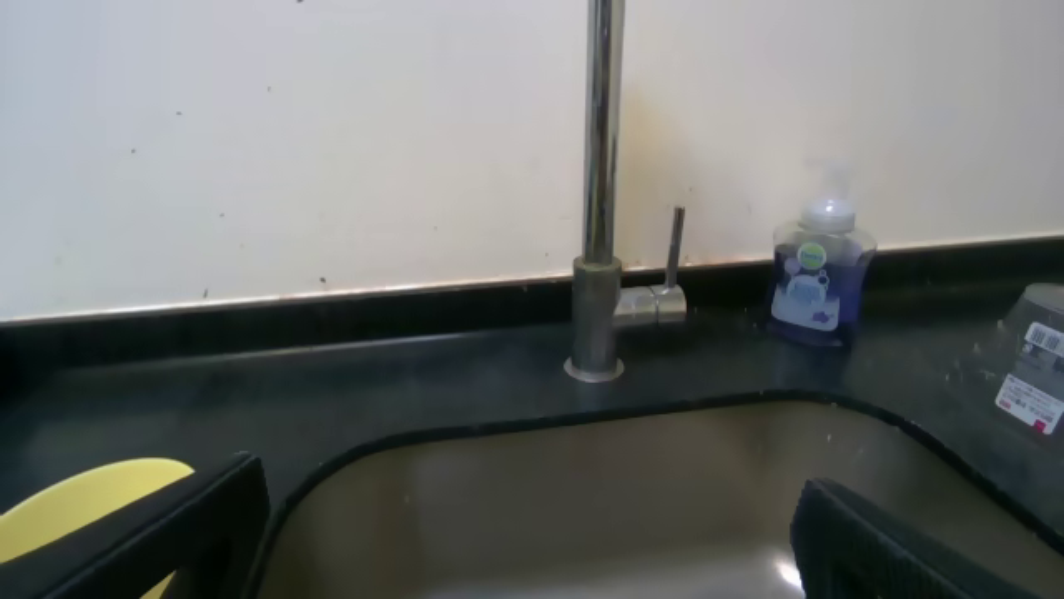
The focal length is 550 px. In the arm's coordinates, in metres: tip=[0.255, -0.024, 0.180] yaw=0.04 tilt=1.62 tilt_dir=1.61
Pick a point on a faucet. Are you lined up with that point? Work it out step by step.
Faucet: at (610, 306)
Where the gripper would land, going straight down: below the picture
Error right in the picture ≈ 0.047 m
Error up in the picture ≈ 0.294 m
Picture right, in the arm's axes = (cos(yaw), sin(yaw)) = (cos(0.04), sin(0.04)) = (0.999, 0.040)
Picture up, in the arm's axes = (-sin(yaw), cos(yaw)) = (-0.040, 0.999)
Move = error right × picture right + error up × picture up = 0.047 × (0.999, 0.040) + 0.294 × (-0.040, 0.999) = (0.035, 0.296) m
Goal = tip + move = (0.255, -0.024) + (0.035, 0.296) = (0.290, 0.272) m
Distance to move = √(0.035² + 0.296²) = 0.298 m
Lined up (within 0.02 m)? 0.298 ≥ 0.02, so no
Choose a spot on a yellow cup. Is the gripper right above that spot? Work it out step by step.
Yellow cup: at (78, 499)
Where the gripper would land, going straight down: below the picture
Error right in the picture ≈ -0.196 m
Error up in the picture ≈ 0.092 m
Picture right, in the arm's axes = (cos(yaw), sin(yaw)) = (cos(0.04), sin(0.04)) = (0.999, 0.040)
Picture up, in the arm's axes = (-sin(yaw), cos(yaw)) = (-0.040, 0.999)
Move = error right × picture right + error up × picture up = -0.196 × (0.999, 0.040) + 0.092 × (-0.040, 0.999) = (-0.199, 0.084) m
Goal = tip + move = (0.255, -0.024) + (-0.199, 0.084) = (0.056, 0.060) m
Distance to move = √((-0.199)² + 0.084²) = 0.216 m
Lined up (within 0.02 m)? 0.216 ≥ 0.02, so no
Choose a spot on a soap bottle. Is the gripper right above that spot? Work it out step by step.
Soap bottle: at (825, 250)
Where the gripper would land, going straight down: below the picture
Error right in the picture ≈ 0.233 m
Error up in the picture ≈ 0.360 m
Picture right, in the arm's axes = (cos(yaw), sin(yaw)) = (cos(0.04), sin(0.04)) = (0.999, 0.040)
Picture up, in the arm's axes = (-sin(yaw), cos(yaw)) = (-0.040, 0.999)
Move = error right × picture right + error up × picture up = 0.233 × (0.999, 0.040) + 0.360 × (-0.040, 0.999) = (0.218, 0.369) m
Goal = tip + move = (0.255, -0.024) + (0.218, 0.369) = (0.473, 0.345) m
Distance to move = √(0.218² + 0.369²) = 0.429 m
Lined up (within 0.02 m)? 0.429 ≥ 0.02, so no
